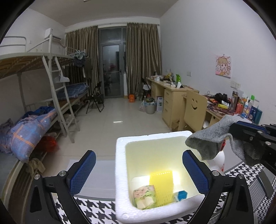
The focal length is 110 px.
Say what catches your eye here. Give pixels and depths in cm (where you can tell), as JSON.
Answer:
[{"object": "floral tissue pack", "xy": [144, 196], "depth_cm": 18.6}, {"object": "bunk bed", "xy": [63, 111]}, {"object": "white foam box", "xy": [120, 172], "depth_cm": 14.8}, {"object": "small blue-and-white packet", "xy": [180, 196]}, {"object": "smiley-face chair", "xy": [195, 110], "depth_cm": 104.2}]

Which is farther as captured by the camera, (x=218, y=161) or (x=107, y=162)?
(x=107, y=162)

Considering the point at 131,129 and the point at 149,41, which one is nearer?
the point at 131,129

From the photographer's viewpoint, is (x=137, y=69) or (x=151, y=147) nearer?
(x=151, y=147)

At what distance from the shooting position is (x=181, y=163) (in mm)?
250

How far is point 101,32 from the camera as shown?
255.4 centimetres

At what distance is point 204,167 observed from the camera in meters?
0.073

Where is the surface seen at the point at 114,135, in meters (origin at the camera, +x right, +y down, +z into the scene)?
(-0.410, 0.267, 1.740)

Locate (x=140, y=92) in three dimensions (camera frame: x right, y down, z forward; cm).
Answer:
(3.4, -85.0, 321.0)

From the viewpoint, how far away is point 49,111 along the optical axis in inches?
46.47

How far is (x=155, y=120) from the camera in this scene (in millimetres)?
2225

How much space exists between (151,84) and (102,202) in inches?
112.73

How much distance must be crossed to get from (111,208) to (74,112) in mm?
2641

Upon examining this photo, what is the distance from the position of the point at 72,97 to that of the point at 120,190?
2847 mm

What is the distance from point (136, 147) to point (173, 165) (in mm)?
128

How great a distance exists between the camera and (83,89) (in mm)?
2764

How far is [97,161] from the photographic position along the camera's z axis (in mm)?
351

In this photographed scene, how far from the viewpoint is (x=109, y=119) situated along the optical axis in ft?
7.444
